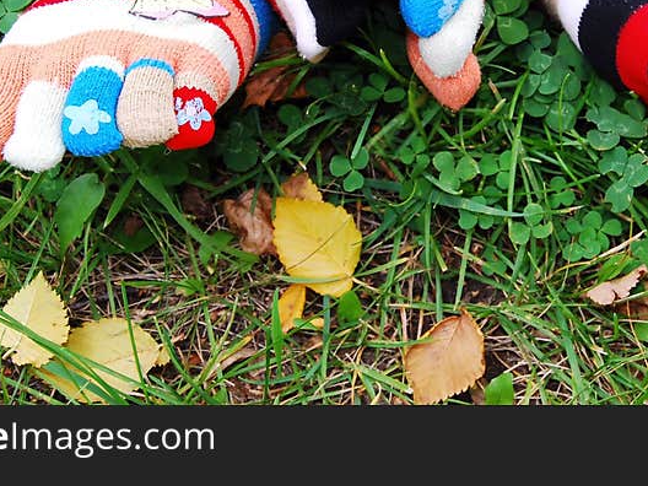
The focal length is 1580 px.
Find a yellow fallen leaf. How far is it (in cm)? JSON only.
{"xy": [108, 358], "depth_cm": 58.7}
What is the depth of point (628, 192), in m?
0.60
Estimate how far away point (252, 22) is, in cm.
59.2
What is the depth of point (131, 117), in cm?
53.8
